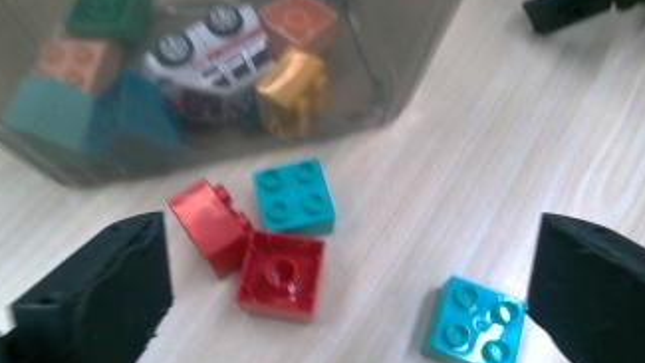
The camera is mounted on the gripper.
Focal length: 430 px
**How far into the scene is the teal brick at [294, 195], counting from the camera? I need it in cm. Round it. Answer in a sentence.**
Seen from the camera, the teal brick at [294, 195] lies at a depth of 20 cm.

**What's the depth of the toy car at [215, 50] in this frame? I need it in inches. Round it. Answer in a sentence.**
In this image, the depth of the toy car at [215, 50] is roughly 6 in.

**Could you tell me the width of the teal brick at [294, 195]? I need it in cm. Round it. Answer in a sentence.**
The true width of the teal brick at [294, 195] is 3 cm.

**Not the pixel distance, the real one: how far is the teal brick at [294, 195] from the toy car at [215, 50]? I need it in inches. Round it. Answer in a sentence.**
As the crow flies, the teal brick at [294, 195] to the toy car at [215, 50] is 3 in.

